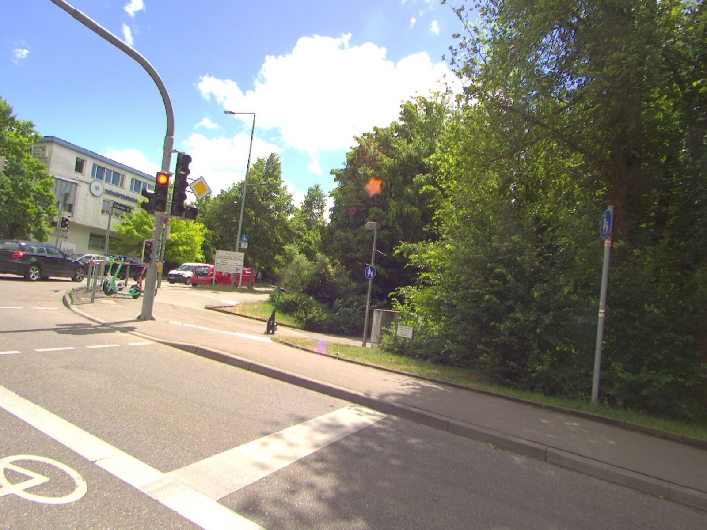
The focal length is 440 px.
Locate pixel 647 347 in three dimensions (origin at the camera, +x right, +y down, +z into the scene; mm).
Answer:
(4754, 1294, 7307)

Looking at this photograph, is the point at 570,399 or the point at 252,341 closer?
the point at 570,399

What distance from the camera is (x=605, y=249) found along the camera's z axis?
8.21m

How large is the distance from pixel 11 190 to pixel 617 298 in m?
36.8

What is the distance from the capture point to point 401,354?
1215 cm

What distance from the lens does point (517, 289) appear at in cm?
779

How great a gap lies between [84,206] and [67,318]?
37229mm

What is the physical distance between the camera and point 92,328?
7812 millimetres

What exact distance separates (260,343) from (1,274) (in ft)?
40.4

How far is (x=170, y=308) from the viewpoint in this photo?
12.4 m

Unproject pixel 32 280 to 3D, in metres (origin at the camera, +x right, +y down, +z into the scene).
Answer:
(-11.81, 0.55, 15.41)

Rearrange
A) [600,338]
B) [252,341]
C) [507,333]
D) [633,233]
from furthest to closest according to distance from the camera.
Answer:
1. [633,233]
2. [252,341]
3. [507,333]
4. [600,338]

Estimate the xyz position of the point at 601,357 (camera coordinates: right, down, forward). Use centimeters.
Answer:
(357, 129, 647)

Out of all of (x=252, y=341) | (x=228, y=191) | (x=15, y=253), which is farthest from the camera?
(x=228, y=191)

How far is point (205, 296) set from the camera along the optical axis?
737 inches

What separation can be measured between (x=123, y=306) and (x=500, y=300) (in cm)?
923

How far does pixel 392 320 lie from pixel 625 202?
25.7ft

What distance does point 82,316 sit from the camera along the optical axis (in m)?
9.00

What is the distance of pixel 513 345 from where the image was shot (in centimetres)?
782

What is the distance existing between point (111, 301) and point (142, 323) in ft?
12.4

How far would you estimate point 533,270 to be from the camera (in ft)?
25.6

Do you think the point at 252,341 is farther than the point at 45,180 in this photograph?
No
